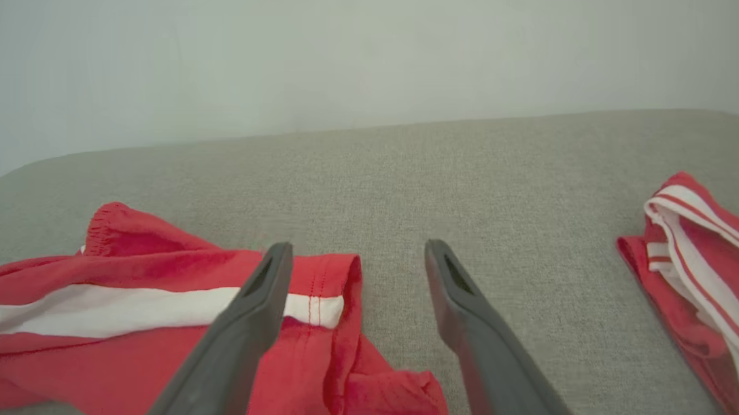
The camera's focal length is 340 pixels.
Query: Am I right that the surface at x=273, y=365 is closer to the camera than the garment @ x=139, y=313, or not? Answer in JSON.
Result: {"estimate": true}
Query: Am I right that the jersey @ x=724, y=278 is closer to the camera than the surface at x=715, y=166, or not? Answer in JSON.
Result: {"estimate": true}
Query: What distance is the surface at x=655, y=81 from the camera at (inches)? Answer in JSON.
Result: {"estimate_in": 18.8}
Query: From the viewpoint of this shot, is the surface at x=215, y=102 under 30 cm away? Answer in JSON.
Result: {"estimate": false}
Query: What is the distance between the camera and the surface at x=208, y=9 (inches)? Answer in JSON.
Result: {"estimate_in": 20.3}
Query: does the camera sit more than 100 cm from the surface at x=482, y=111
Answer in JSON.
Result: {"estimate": false}
